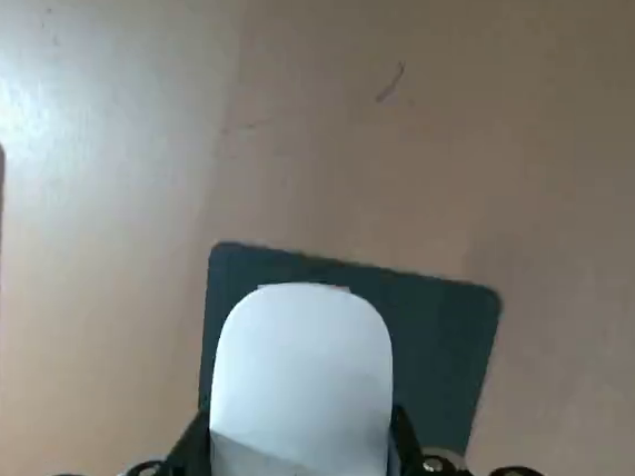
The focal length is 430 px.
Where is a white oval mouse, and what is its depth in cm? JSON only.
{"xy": [300, 392], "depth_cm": 12.6}
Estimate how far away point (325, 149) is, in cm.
22.4
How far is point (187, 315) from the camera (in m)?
0.259
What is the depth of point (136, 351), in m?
0.272
